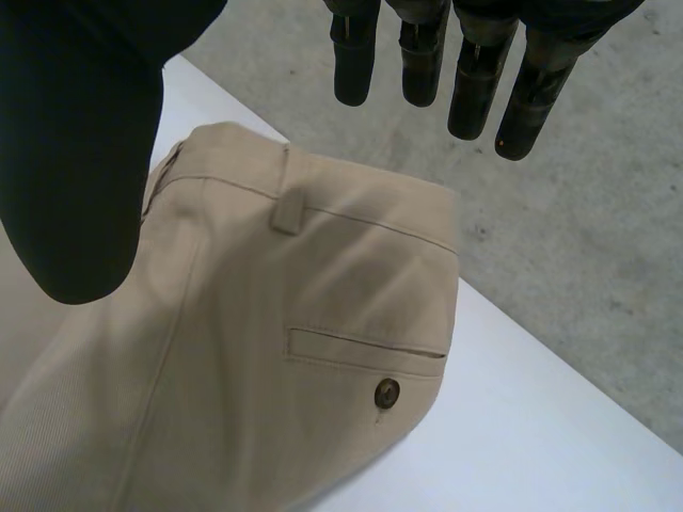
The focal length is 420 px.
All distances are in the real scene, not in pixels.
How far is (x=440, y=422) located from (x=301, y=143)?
20.41 inches

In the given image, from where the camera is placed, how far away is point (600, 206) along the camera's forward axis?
1.822 feet

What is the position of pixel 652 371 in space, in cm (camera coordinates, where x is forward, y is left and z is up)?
(55.9, -42.3, -16.0)

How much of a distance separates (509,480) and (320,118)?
584mm

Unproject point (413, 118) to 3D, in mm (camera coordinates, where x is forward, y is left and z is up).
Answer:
(649, -117, 207)

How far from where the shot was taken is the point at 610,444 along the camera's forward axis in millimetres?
517

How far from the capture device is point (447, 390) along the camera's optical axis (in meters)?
0.453

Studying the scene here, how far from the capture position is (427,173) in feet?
2.144

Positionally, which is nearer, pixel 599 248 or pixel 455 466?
pixel 455 466

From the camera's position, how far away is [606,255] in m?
0.561

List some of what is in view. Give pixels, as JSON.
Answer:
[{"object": "button", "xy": [386, 394]}, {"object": "waistband", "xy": [321, 204]}]

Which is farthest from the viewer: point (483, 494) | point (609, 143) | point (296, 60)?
point (296, 60)

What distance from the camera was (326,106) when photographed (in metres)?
0.713

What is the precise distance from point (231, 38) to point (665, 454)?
945 millimetres

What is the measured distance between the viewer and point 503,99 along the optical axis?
0.586 metres

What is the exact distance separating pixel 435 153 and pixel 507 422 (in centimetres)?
38.8

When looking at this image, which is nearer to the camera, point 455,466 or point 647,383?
point 455,466

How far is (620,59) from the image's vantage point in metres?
0.518
